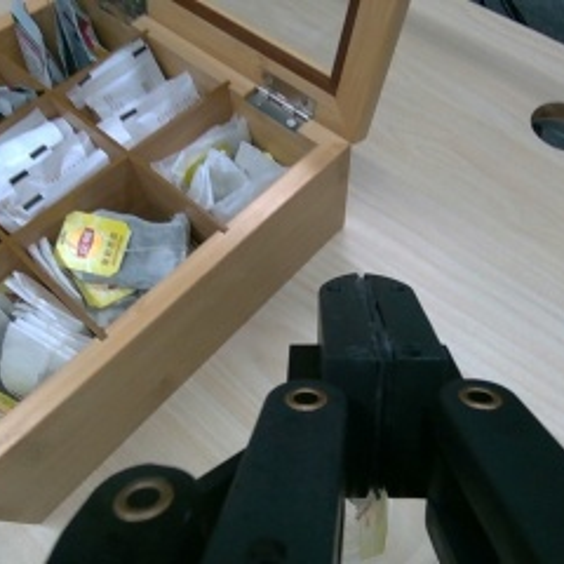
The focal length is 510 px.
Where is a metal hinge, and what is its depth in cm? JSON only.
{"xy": [278, 99], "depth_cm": 27.5}
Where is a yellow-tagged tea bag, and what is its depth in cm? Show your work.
Location: (95, 238)
Edge pixels: (59, 236), (123, 251)
Size in the image = sqrt((123 - 59)**2 + (251 - 236)**2) = 66 px
True size ~ 3.1 cm
Distance = focal length * true size / size in the image = 510 * 3.1 / 66 = 24.0 cm
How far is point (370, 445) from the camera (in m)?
0.081
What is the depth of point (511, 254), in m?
0.316
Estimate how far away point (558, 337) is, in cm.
28.8
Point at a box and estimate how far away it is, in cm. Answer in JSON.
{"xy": [3, 478], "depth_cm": 19.4}
